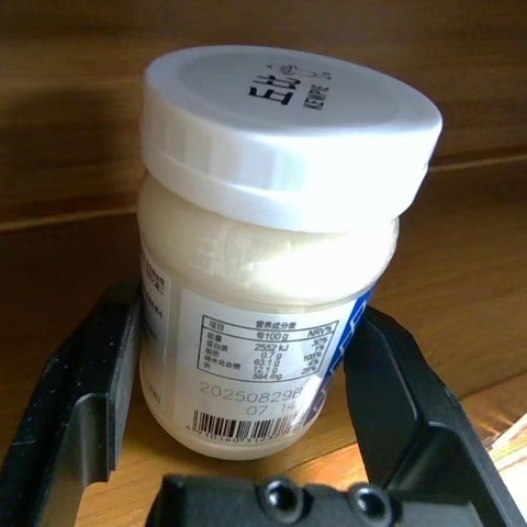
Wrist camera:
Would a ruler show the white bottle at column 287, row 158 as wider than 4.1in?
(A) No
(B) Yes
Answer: (A) No
